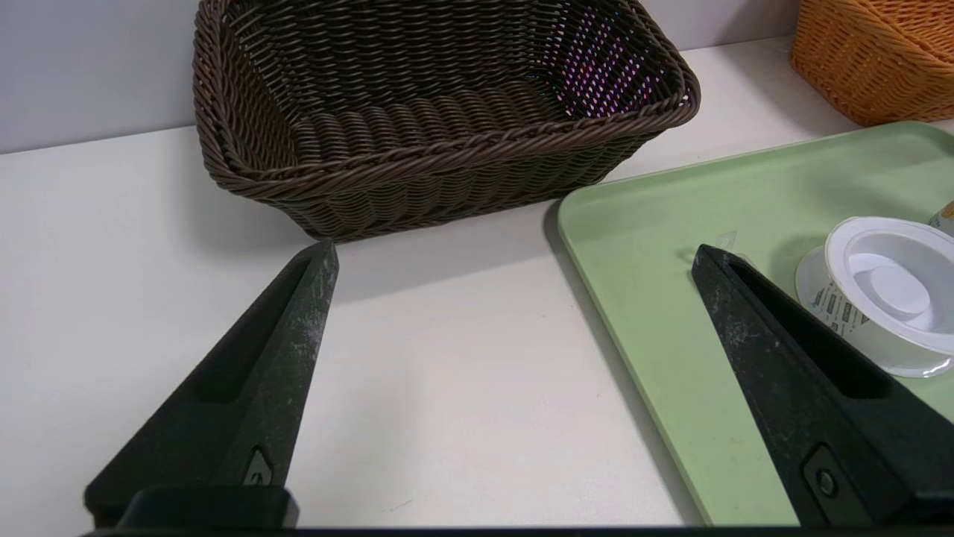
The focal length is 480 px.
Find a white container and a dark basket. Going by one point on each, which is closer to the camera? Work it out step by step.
White container: at (873, 280), depth ~ 31.7 cm
Dark basket: at (402, 114), depth ~ 40.5 cm
Compare the depths: 31.7 < 40.5
Answer: white container
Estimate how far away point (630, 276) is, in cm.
33.6
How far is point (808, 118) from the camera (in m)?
0.451
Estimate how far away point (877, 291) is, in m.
0.312
